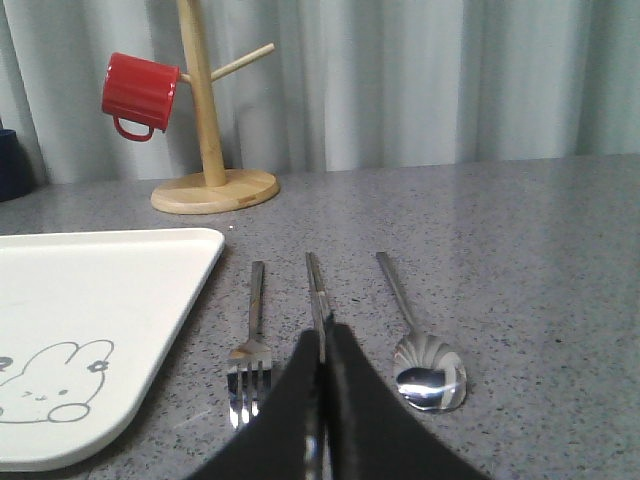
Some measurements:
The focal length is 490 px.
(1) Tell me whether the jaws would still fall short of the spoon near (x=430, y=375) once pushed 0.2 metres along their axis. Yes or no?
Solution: no
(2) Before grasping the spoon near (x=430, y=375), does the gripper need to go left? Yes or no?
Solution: no
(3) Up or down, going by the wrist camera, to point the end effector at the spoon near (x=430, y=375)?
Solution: To point right at the spoon near (x=430, y=375), the image-frame shift for the gripper is down.
